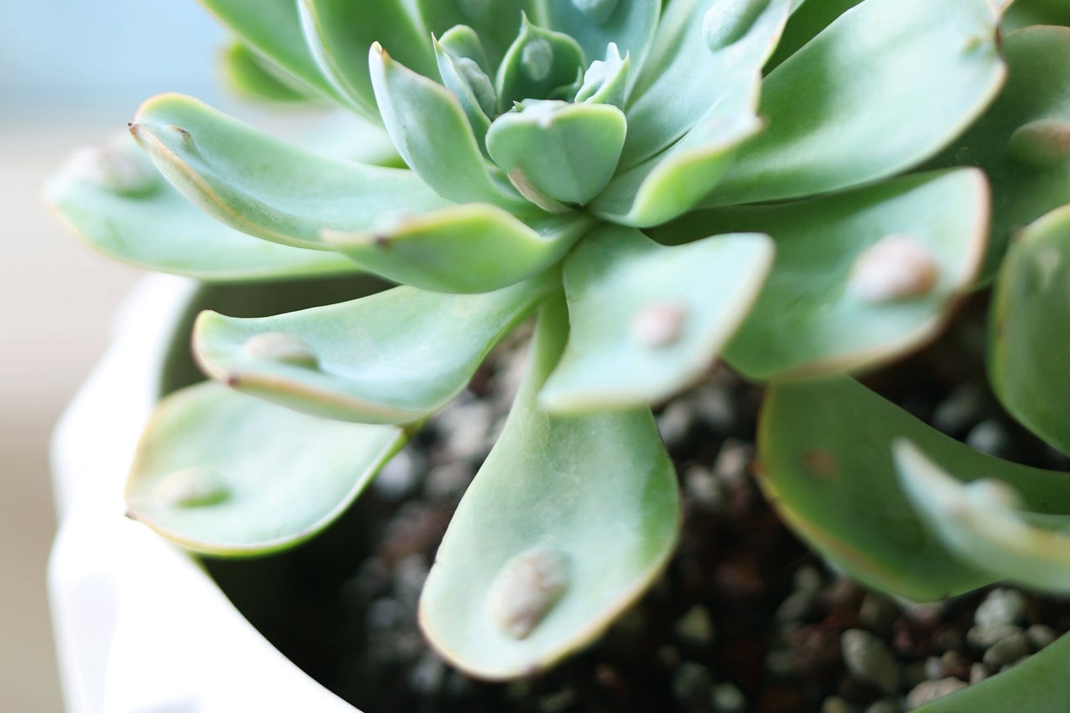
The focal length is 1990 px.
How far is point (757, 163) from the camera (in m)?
0.192
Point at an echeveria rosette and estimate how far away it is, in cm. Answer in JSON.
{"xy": [585, 123], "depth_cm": 18.7}
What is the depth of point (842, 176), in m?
0.182
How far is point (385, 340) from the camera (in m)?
0.197
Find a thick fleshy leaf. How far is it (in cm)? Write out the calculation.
Location: (550, 530)
Edges: (480, 676), (612, 413)
Size in the image = √((612 − 480)² + (676 − 413)²) = 294 px
True size ≈ 2.7 cm
Distance from the camera = focal length × true size / size in the image = 1990 × 2.7 / 294 = 18.3 cm
